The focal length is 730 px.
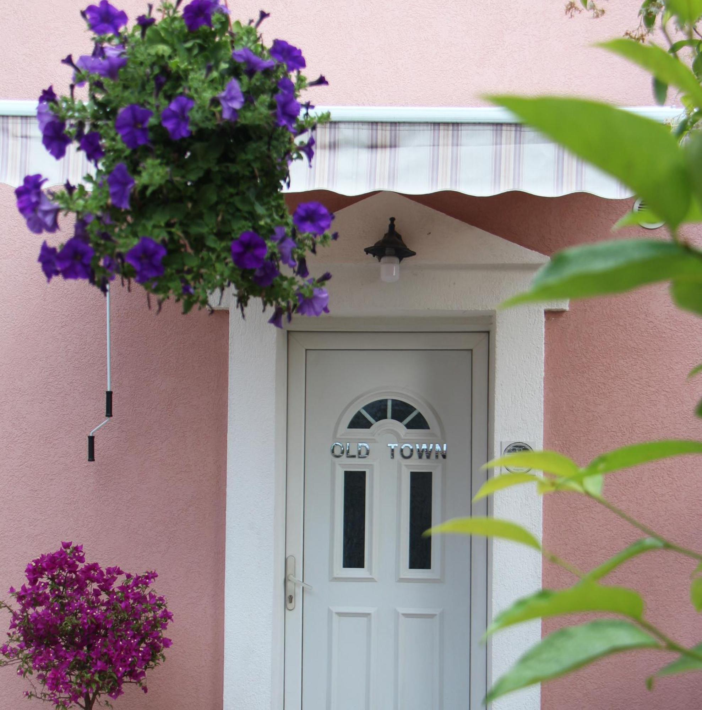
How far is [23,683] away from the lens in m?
3.38

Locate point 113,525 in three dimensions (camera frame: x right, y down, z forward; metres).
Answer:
(-1.11, 0.80, 3.40)

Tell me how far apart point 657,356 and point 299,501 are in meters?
1.84

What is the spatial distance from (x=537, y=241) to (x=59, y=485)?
2.50 meters

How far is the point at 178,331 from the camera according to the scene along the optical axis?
3.41 metres

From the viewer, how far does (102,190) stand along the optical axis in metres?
1.72

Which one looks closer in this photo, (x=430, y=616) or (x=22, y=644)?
(x=22, y=644)

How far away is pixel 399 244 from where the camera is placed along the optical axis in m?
3.17

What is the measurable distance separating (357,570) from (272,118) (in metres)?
2.54

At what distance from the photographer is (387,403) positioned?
370cm

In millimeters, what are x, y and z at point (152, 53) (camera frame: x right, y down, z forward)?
(-480, -731, 1762)

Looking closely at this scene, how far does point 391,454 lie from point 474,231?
1175mm

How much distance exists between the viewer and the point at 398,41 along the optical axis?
11.1 feet

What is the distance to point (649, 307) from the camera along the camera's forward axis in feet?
10.8

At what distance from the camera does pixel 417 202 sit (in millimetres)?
3340

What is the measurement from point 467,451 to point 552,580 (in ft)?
2.39

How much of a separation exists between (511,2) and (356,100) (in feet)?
2.77

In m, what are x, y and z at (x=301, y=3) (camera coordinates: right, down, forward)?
(-0.23, -1.66, 3.43)

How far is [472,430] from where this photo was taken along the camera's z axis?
365 cm

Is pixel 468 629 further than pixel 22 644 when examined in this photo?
Yes
